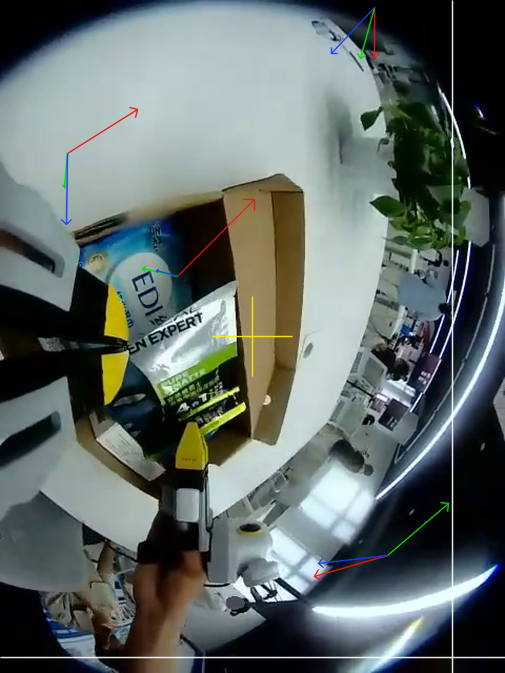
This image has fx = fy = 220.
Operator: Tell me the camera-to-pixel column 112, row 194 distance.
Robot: 0.136 m.
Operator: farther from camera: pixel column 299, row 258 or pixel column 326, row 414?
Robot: Pixel column 326, row 414.
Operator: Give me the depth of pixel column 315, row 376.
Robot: 0.633 m.
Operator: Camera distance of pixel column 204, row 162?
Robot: 0.171 m.
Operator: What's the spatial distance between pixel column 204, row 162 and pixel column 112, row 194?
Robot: 0.102 m.
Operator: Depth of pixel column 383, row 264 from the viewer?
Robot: 2.139 m.
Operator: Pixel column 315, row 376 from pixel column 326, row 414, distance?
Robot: 0.568 m.
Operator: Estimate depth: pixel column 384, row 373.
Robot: 2.048 m.
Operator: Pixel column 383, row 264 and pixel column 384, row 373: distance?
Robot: 1.341 m.
